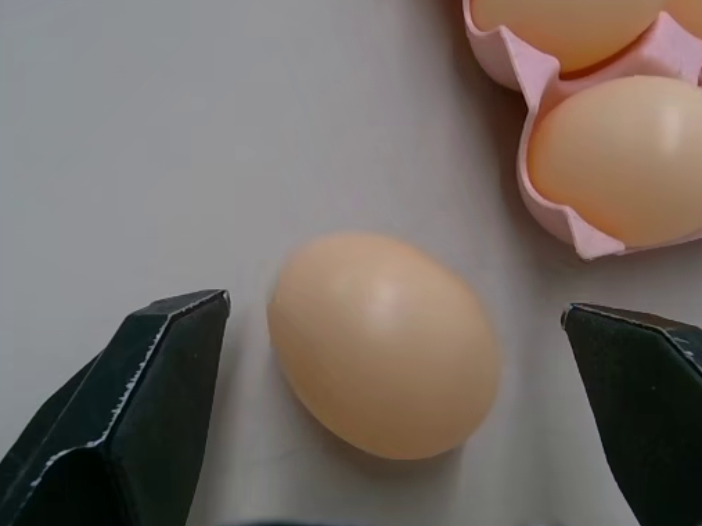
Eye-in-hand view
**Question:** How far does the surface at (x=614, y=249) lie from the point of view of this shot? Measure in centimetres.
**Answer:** Around 12.1 cm.

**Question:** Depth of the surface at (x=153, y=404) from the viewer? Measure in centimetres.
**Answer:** Around 6.5 cm.

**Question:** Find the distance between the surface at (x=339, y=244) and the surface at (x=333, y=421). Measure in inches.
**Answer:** Around 1.3 in.

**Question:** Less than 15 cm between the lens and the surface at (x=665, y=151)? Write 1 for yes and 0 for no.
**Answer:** 1

